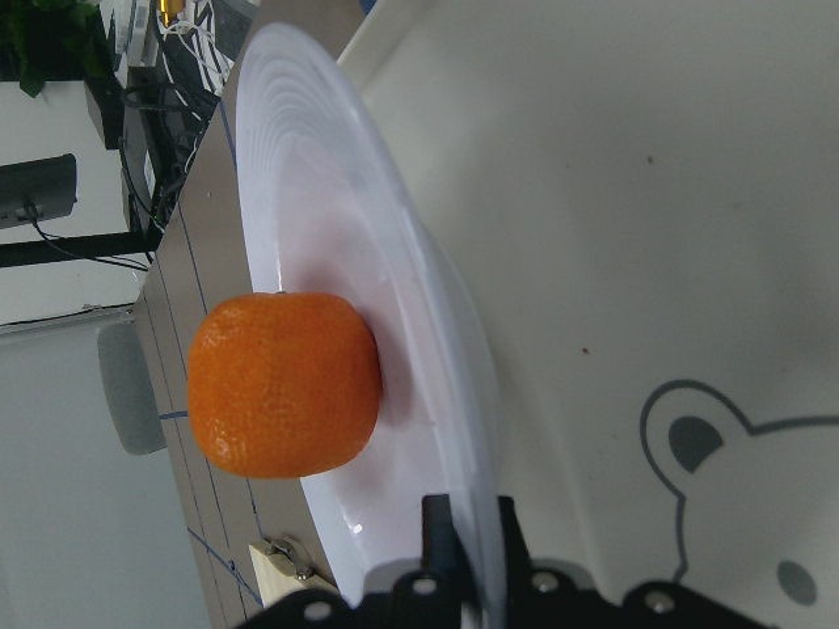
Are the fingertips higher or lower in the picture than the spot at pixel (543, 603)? higher
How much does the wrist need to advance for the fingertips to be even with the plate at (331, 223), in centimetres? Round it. 7
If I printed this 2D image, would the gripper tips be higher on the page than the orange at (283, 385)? nope
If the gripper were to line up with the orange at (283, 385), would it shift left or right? left
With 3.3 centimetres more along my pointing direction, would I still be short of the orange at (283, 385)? nope
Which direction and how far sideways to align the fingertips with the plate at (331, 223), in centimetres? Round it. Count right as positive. -5
